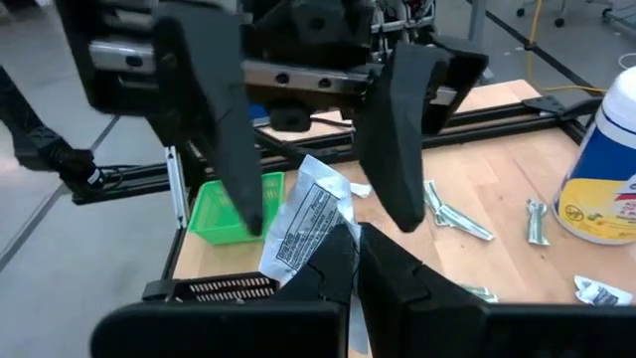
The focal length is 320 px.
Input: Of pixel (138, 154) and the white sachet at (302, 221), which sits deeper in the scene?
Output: Pixel (138, 154) is more distant.
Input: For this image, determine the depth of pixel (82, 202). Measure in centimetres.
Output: Roughly 67 centimetres.
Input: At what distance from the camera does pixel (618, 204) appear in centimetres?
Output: It's roughly 38 centimetres from the lens.
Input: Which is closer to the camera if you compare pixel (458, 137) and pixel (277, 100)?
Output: pixel (277, 100)
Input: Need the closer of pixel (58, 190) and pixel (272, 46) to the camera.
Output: Going with pixel (272, 46).
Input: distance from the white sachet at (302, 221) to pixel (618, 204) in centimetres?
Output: 45 centimetres
